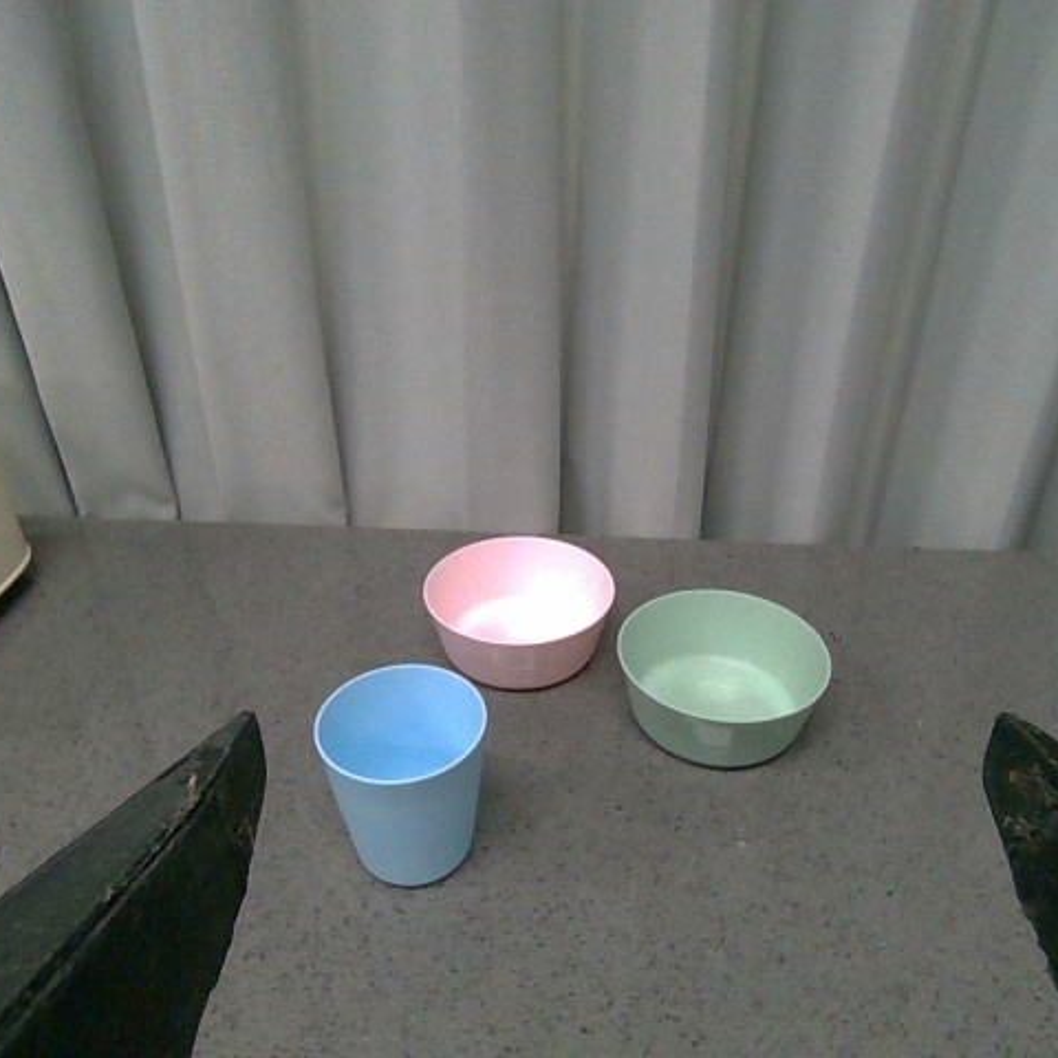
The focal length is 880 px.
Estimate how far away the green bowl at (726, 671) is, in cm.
50.1
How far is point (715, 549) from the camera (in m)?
0.689
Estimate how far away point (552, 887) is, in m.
0.416
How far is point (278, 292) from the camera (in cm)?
60.7
